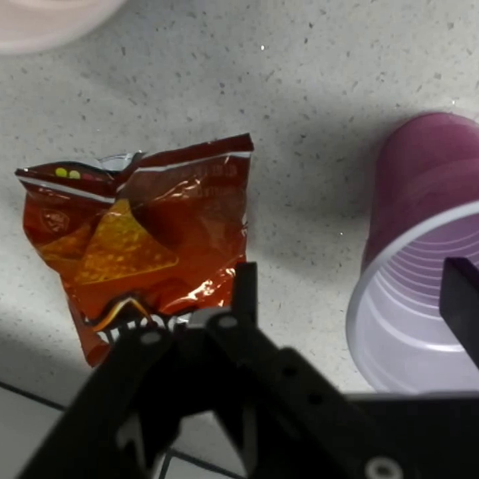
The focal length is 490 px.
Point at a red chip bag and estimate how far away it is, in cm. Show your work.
Position in the image: (152, 253)
Endpoints: (50, 267), (246, 238)
Size in pixels = √((246 − 50)² + (267 − 238)²) = 198 px
Real size ≈ 9.3 cm
Depth = focal length × real size ÷ size in pixels = 490 × 9.3 ÷ 198 = 23.0 cm
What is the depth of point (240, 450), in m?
0.11
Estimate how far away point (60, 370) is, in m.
0.36
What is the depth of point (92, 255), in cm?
22.3
